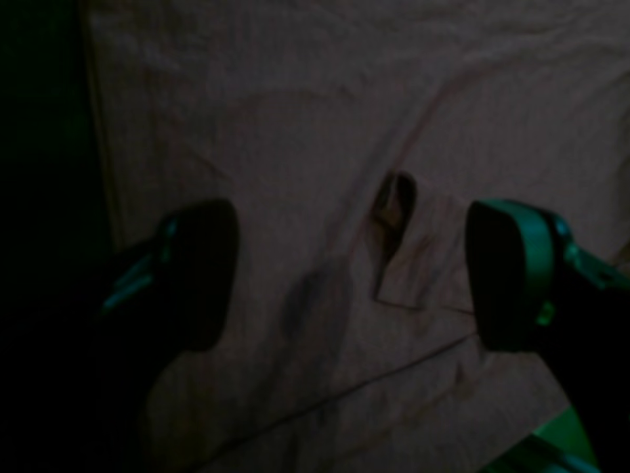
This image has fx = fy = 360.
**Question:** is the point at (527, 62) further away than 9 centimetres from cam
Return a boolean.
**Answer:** true

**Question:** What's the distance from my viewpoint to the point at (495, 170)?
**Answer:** approximately 21.0 centimetres

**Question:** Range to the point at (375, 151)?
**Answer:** approximately 17.5 centimetres

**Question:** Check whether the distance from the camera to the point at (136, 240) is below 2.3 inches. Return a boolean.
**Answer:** false

